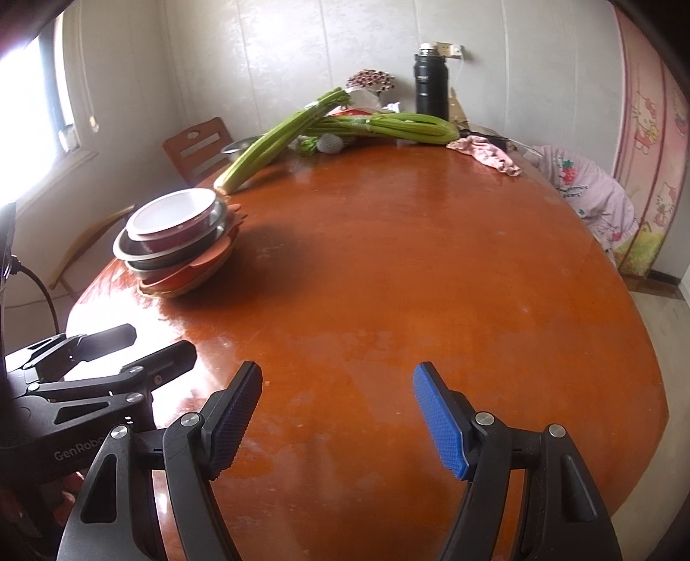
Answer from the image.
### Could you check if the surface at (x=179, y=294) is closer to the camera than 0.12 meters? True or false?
false

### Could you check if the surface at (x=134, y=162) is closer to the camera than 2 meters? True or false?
true

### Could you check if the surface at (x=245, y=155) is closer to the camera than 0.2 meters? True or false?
false

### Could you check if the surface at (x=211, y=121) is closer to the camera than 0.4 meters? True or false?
false

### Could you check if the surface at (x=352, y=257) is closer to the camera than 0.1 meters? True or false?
false

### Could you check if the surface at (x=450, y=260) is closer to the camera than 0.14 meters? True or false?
false

